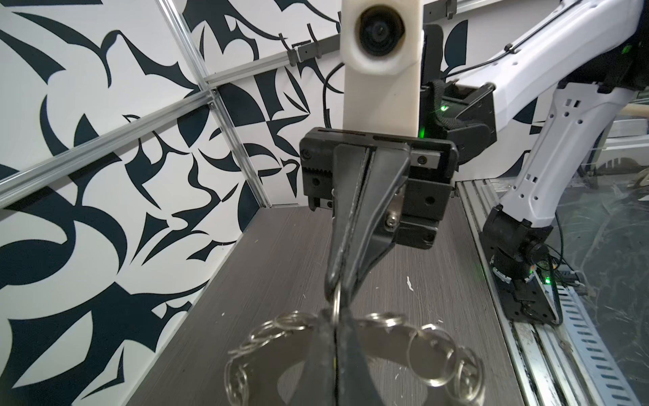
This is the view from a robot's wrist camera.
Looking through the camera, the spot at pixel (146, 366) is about 53 cm away.
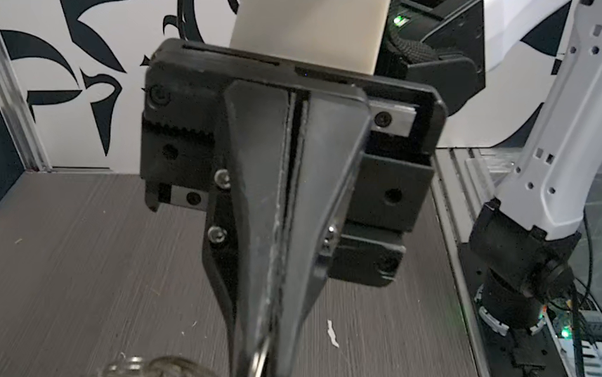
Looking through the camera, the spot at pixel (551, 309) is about 58 cm away.
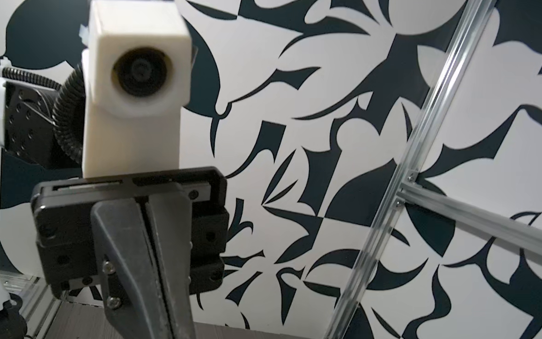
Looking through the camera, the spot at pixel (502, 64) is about 75 cm away.
